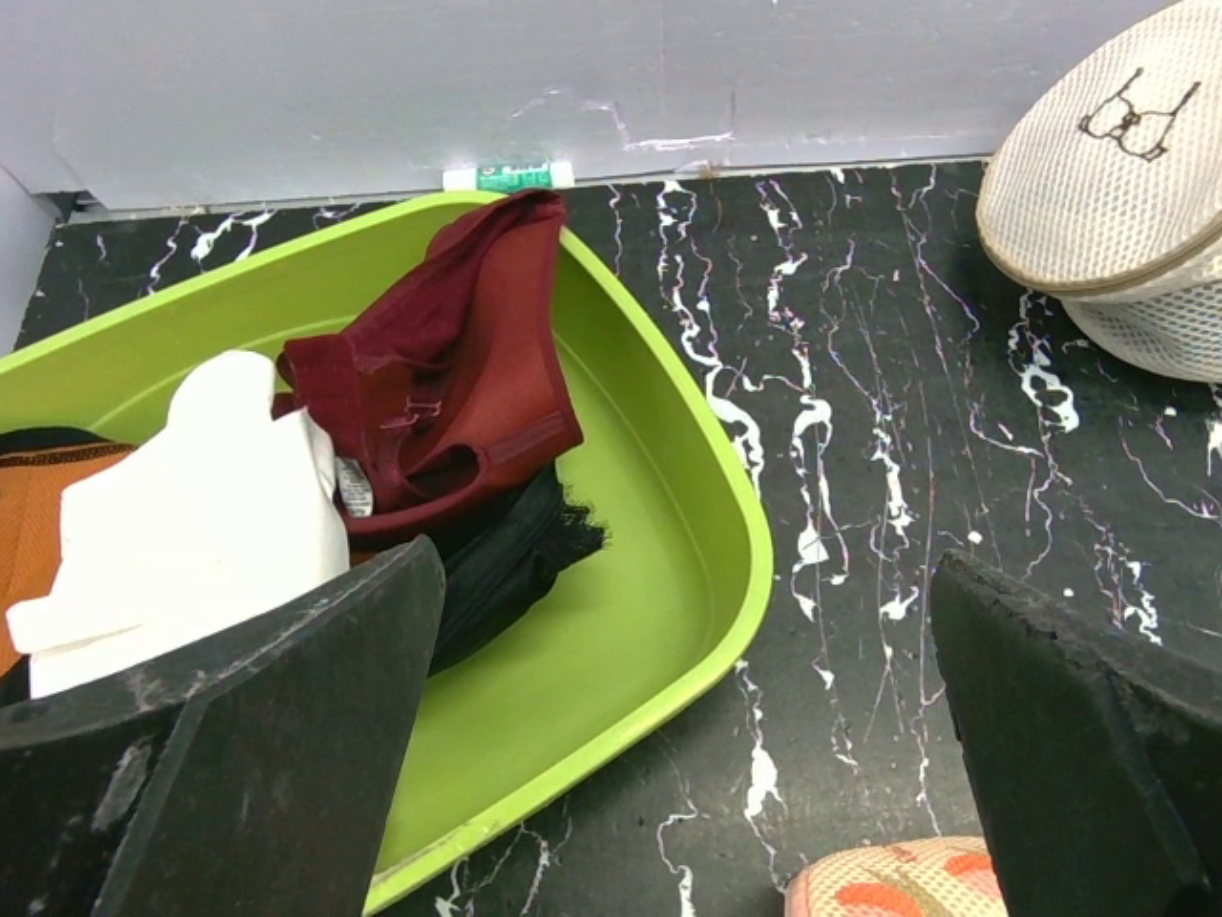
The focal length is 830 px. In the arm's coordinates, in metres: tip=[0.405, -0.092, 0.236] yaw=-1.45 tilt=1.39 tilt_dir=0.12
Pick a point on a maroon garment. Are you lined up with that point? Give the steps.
Maroon garment: pixel (455, 447)
Where the gripper would land if it went straight down: (680, 777)
Error right in the picture ~ -0.084 m
Error up in the picture ~ 0.098 m
Picture right, in the arm's axes = (cos(yaw), sin(yaw)) = (cos(-1.45), sin(-1.45)) = (0.121, -0.993)
Picture up, in the arm's axes = (-sin(yaw), cos(yaw)) = (0.993, 0.121)
Move = error right * picture right + error up * picture up = -0.084 * (0.121, -0.993) + 0.098 * (0.993, 0.121) = (0.087, 0.095) m
Target = tip + move = (0.405, -0.092) + (0.087, 0.095) = (0.492, 0.003) m
Distance to move = sqrt(0.087**2 + 0.095**2) = 0.129 m
Lined up (within 0.02 m)? 0.129 >= 0.02, so no
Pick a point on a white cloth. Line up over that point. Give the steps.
White cloth: pixel (203, 533)
Where the gripper would land if it went straight down: (680, 777)
Error right in the picture ~ -0.171 m
Error up in the picture ~ 0.066 m
Picture right, in the arm's axes = (cos(yaw), sin(yaw)) = (cos(-1.45), sin(-1.45)) = (0.121, -0.993)
Picture up, in the arm's axes = (-sin(yaw), cos(yaw)) = (0.993, 0.121)
Move = error right * picture right + error up * picture up = -0.171 * (0.121, -0.993) + 0.066 * (0.993, 0.121) = (0.045, 0.178) m
Target = tip + move = (0.405, -0.092) + (0.045, 0.178) = (0.450, 0.086) m
Distance to move = sqrt(0.045**2 + 0.178**2) = 0.184 m
Lined up to begin with (within 0.02 m)? 0.184 >= 0.02, so no
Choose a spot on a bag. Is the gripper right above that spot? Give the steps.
Bag: pixel (1175, 209)
Where the gripper would land if it went straight down: (680, 777)
Error right in the picture ~ 0.216 m
Error up in the picture ~ 0.222 m
Picture right, in the arm's axes = (cos(yaw), sin(yaw)) = (cos(-1.45), sin(-1.45)) = (0.121, -0.993)
Picture up, in the arm's axes = (-sin(yaw), cos(yaw)) = (0.993, 0.121)
Move = error right * picture right + error up * picture up = 0.216 * (0.121, -0.993) + 0.222 * (0.993, 0.121) = (0.247, -0.188) m
Target = tip + move = (0.405, -0.092) + (0.247, -0.188) = (0.652, -0.280) m
Distance to move = sqrt(0.247**2 + (-0.188)**2) = 0.310 m
Lined up (within 0.02 m)? 0.310 >= 0.02, so no
